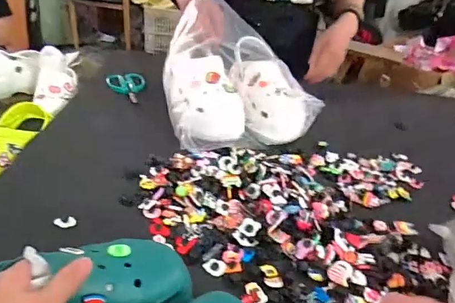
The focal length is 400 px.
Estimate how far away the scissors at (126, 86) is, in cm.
89.8
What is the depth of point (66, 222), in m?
0.558
